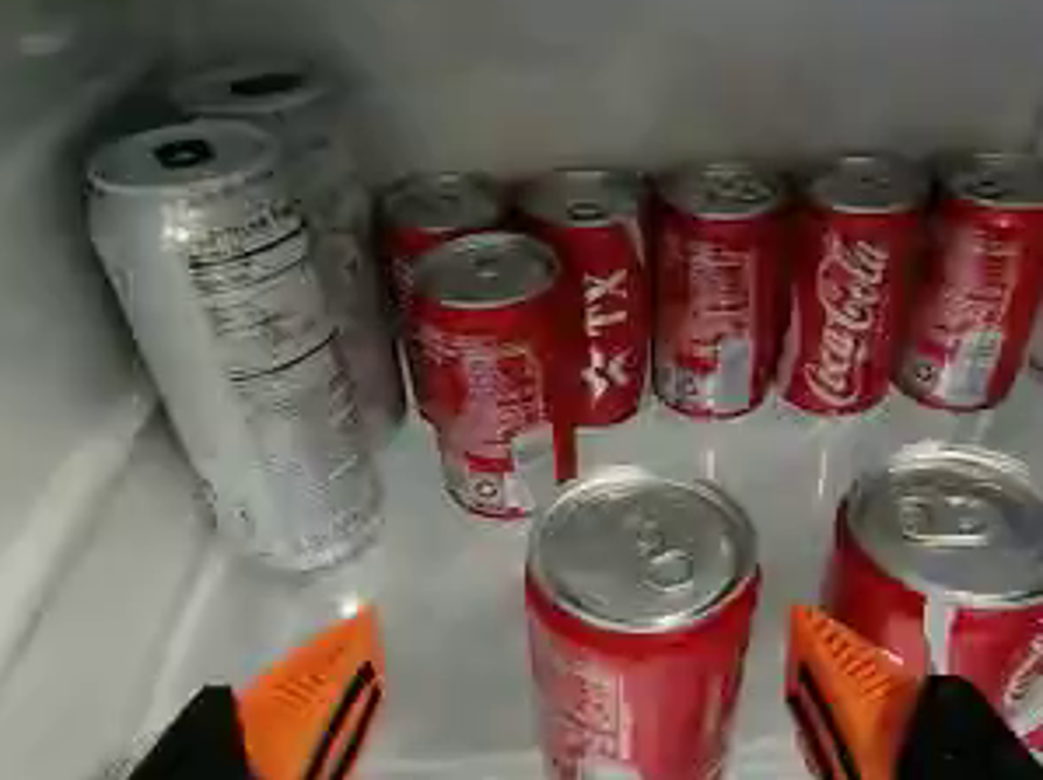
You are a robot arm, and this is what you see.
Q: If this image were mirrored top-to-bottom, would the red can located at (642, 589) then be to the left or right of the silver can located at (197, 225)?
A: right
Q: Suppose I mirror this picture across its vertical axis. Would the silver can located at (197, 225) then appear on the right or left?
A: right
